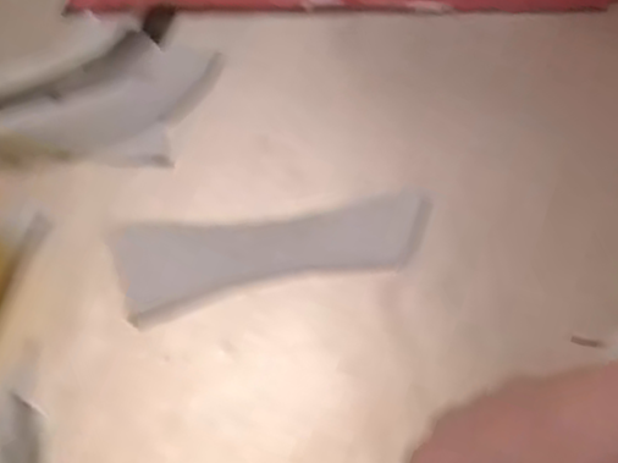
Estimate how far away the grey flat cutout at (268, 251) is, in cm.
48.2
